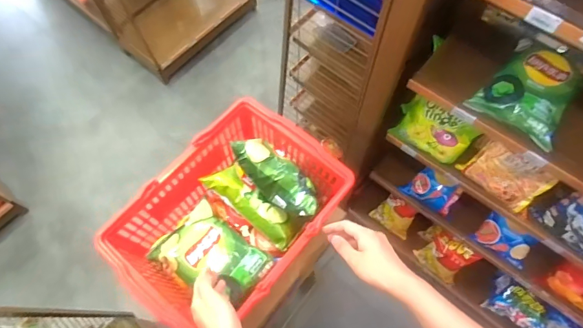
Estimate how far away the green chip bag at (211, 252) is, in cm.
79.3
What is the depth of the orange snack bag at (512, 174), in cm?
87.8
